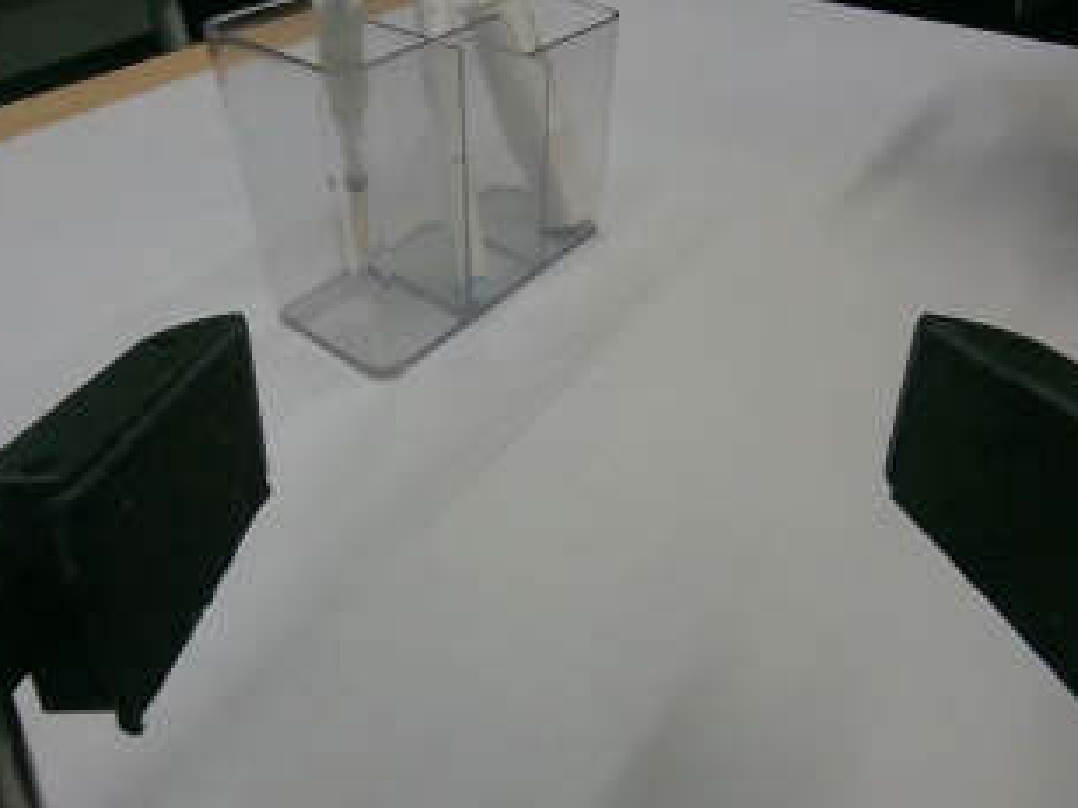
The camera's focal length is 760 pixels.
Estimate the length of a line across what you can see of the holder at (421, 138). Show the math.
Actual size ≈ 13.3 cm
Edge pixels: (255, 210), (606, 113)
Size in the image = √((606 - 255)² + (210 - 113)²) = 364 px
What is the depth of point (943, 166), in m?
0.371
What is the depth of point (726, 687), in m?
0.173
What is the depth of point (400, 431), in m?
0.235
